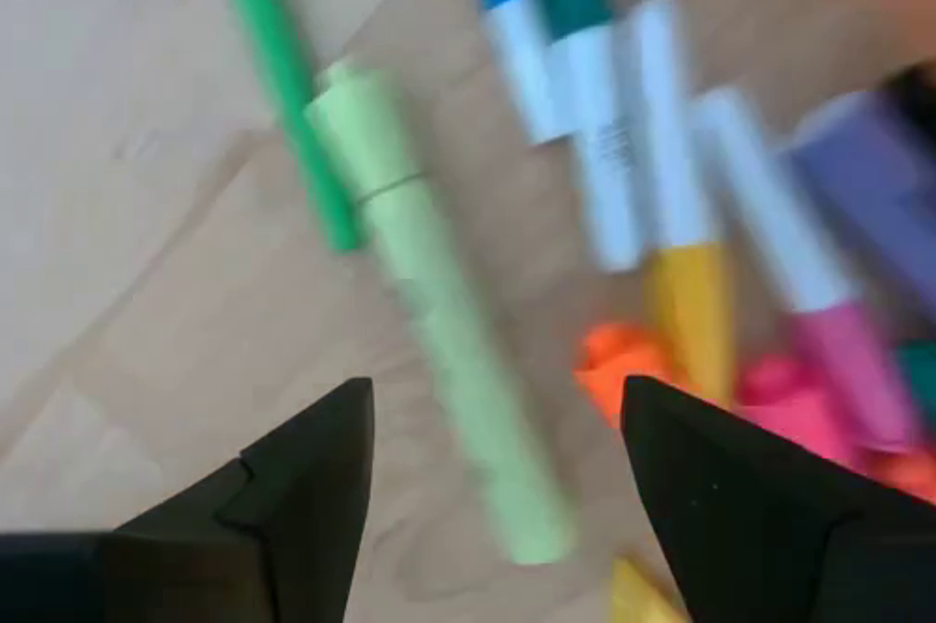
How far is the light-green marker seen at (442, 350) laterally from where the fingertips are? (in inches) Just the number. Use signs: + is right.
=> -0.4
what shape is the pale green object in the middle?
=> It's a long, thin cylinder with a small stub at one end.
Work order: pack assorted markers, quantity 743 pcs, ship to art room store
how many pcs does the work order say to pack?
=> 743 pcs
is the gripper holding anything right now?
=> no, jaws are open and empty
How far must I push the gripper forward so the fingertips line up with the light-green marker seen at (442, 350)? (in inches) Just the number.
=> 1.5
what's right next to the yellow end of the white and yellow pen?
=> A bright orange object is right beside the yellow end.
